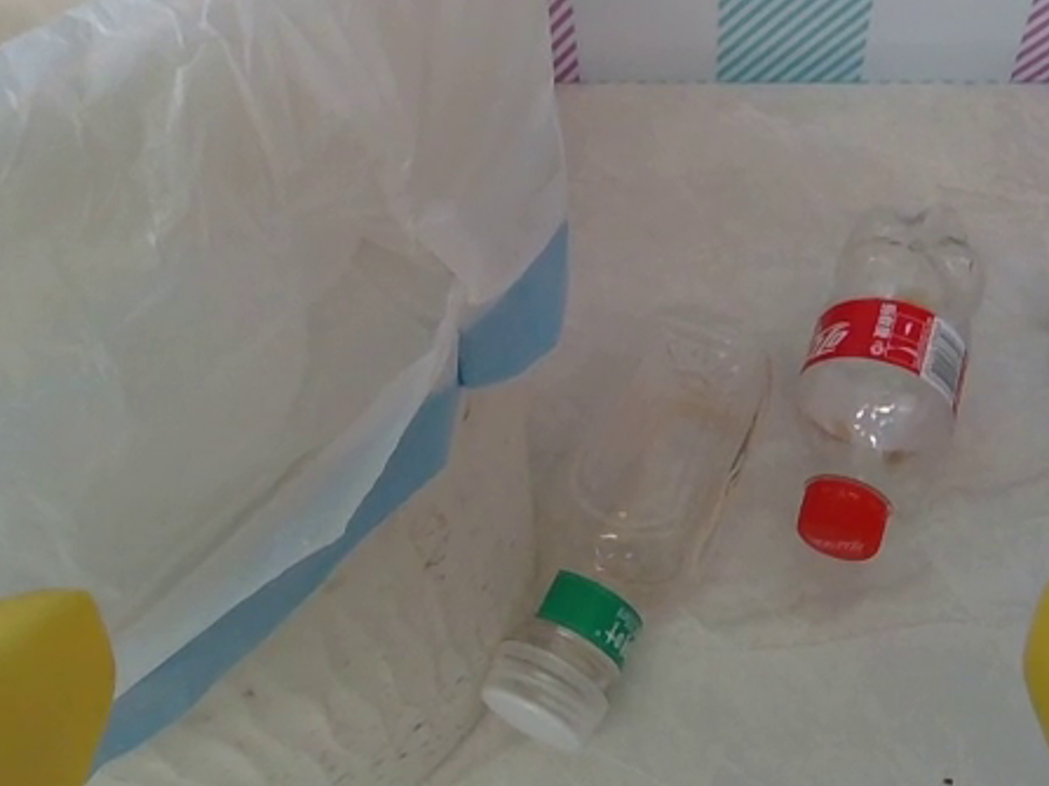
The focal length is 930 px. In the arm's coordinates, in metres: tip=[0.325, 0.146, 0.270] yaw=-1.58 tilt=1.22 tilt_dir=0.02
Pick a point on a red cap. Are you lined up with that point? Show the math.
Red cap: pixel (846, 515)
Going straight down, the gripper lands: below the picture
Gap right in the picture ~ 0.083 m
Gap up in the picture ~ 0.131 m
Picture right, in the arm's axes = (cos(yaw), sin(yaw)) = (cos(-1.58), sin(-1.58)) = (-0.009, -1.000)
Picture up, in the arm's axes = (-sin(yaw), cos(yaw)) = (1.000, -0.009)
Move = gap right * picture right + gap up * picture up = 0.083 * (-0.009, -1.000) + 0.131 * (1.000, -0.009) = (0.130, -0.084) m
New position = tip + move = (0.325, 0.146) + (0.130, -0.084) = (0.455, 0.062) m
Distance to move = sqrt(0.130**2 + (-0.084)**2) = 0.155 m
Lined up (within 0.02 m)? 0.155 >= 0.02, so no
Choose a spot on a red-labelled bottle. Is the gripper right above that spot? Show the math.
Red-labelled bottle: pixel (885, 357)
Going straight down, the gripper lands: below the picture
Gap right in the picture ~ 0.106 m
Gap up in the picture ~ 0.183 m
Picture right, in the arm's axes = (cos(yaw), sin(yaw)) = (cos(-1.58), sin(-1.58)) = (-0.009, -1.000)
Picture up, in the arm's axes = (-sin(yaw), cos(yaw)) = (1.000, -0.009)
Move = gap right * picture right + gap up * picture up = 0.106 * (-0.009, -1.000) + 0.183 * (1.000, -0.009) = (0.182, -0.108) m
New position = tip + move = (0.325, 0.146) + (0.182, -0.108) = (0.507, 0.038) m
Distance to move = sqrt(0.182**2 + (-0.108)**2) = 0.212 m
Lined up (within 0.02 m)? 0.212 >= 0.02, so no
